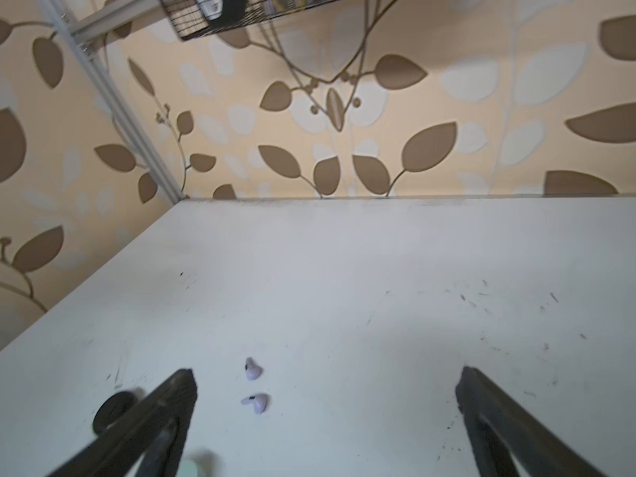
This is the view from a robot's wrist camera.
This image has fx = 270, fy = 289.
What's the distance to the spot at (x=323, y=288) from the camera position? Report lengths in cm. 42.2 centimetres
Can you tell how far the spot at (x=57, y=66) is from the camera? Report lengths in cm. 62.6 centimetres
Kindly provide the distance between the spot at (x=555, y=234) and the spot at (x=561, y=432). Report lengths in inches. 10.1 inches
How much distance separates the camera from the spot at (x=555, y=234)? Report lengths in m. 0.375 metres
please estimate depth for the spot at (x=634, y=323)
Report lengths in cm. 26.8 centimetres
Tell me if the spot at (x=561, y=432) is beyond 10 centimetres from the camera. Yes
